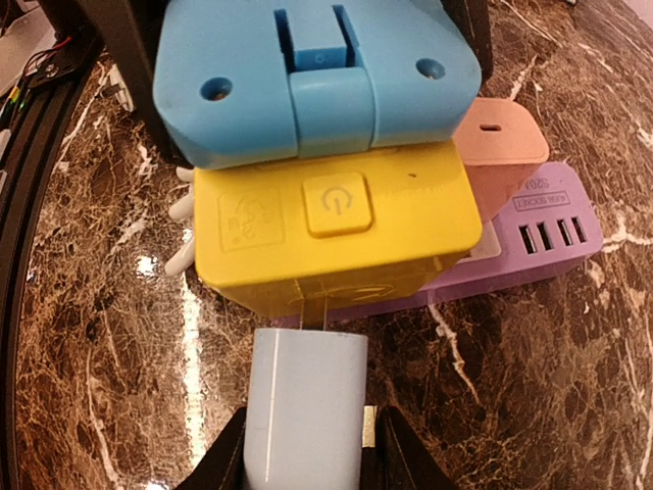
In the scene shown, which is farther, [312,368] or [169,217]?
[169,217]

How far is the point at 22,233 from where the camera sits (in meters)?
0.18

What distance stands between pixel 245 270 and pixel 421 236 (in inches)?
1.31

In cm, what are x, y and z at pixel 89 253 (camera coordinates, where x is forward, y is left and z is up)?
(16.8, 12.8, -0.4)

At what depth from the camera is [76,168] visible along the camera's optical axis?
19.4 cm

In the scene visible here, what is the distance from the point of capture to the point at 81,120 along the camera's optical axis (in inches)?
8.41

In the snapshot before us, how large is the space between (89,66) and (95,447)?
0.30 m

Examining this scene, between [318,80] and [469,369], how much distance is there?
0.434 ft

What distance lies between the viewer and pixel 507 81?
0.677 ft

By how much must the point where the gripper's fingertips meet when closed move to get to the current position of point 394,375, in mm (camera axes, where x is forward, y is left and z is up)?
(44, -32, -2)

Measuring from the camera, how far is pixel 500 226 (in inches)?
5.06

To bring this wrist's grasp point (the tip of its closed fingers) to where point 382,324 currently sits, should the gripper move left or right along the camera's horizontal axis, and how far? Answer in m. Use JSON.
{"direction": "right", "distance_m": 0.028}

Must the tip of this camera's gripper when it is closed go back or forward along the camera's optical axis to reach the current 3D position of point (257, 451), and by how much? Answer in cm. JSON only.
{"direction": "back", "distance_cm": 2.7}

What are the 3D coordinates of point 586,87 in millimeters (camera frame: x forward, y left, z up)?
(207, -220, 130)

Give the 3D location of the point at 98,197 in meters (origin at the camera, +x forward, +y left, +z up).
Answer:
(0.182, 0.132, 0.029)

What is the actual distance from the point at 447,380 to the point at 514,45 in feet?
0.87

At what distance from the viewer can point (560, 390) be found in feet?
0.42

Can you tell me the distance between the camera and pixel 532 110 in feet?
0.64

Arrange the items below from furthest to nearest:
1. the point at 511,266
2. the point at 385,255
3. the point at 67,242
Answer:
the point at 67,242
the point at 511,266
the point at 385,255

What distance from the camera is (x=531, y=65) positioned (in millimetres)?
215

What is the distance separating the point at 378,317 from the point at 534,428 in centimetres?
9.1

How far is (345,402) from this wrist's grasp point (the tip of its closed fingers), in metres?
0.03

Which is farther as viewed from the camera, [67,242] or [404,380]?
[67,242]

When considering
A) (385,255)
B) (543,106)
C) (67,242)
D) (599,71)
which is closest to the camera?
(385,255)

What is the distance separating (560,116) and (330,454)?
25.0cm

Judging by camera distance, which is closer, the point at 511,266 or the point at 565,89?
the point at 511,266

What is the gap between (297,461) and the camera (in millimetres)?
65
